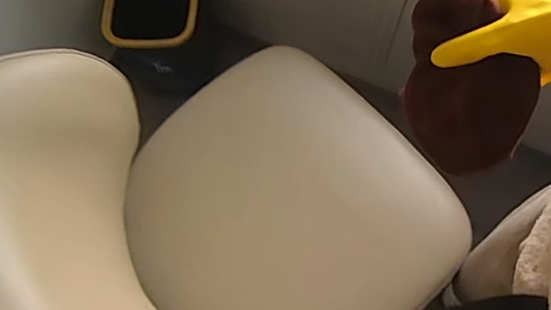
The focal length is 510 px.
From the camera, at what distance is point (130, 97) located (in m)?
0.708

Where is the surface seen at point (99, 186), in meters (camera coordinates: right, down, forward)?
(-0.224, 0.041, 0.658)

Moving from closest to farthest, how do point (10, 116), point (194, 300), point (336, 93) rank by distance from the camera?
point (10, 116) < point (194, 300) < point (336, 93)

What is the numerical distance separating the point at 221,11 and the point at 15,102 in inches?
31.52

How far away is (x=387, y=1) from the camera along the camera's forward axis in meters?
1.072

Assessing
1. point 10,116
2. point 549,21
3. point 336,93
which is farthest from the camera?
point 336,93

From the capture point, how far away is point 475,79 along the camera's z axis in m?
0.411

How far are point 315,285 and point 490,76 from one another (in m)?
0.374

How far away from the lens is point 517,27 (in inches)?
13.92

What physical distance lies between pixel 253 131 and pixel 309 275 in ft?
0.675

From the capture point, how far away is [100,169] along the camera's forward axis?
660mm

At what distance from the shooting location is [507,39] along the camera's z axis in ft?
1.183

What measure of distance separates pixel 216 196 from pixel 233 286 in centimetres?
12.1

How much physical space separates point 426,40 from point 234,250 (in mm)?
387

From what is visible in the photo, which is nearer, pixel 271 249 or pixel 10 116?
pixel 10 116

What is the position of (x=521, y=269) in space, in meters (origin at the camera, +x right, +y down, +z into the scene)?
(0.210, 0.099, 0.423)

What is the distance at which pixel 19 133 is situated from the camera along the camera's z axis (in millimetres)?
535

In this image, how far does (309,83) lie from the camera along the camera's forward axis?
0.850 m

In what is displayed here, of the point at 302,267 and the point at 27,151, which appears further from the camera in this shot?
the point at 302,267

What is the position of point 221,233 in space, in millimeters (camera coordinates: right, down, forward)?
(-72, 105, 682)

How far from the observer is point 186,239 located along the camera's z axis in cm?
67.9

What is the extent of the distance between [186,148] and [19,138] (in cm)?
21.5

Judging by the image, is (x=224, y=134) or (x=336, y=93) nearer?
(x=224, y=134)
